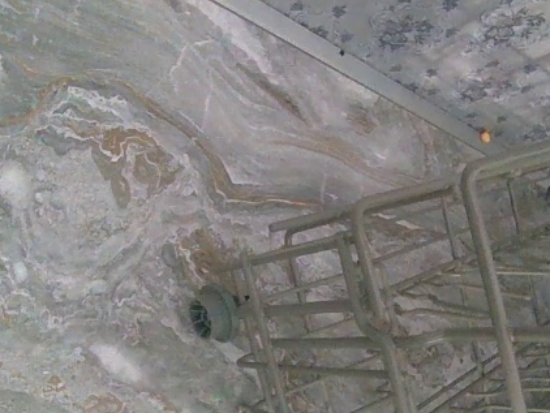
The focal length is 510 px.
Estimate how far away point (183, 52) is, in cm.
33.7
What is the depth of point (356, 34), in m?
0.44
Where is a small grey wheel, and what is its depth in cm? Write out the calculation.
Position in the image: (214, 312)
Edges: (213, 285), (213, 339)
Apparent span = 339 - 285 = 54 px
True span ≈ 3.1 cm
Distance = focal length × true span / apparent span = 510 × 3.1 / 54 = 29.3 cm
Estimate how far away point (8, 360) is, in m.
0.26
